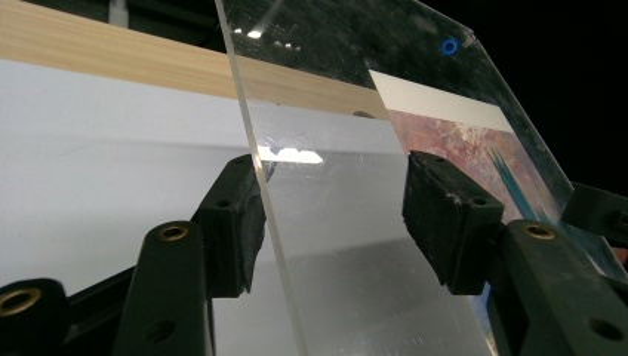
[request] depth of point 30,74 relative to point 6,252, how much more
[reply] by 57 mm
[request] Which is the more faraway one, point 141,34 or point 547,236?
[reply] That's point 141,34.
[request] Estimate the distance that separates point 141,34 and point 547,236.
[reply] That's roughly 340 mm.
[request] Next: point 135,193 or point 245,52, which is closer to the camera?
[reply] Going with point 245,52.
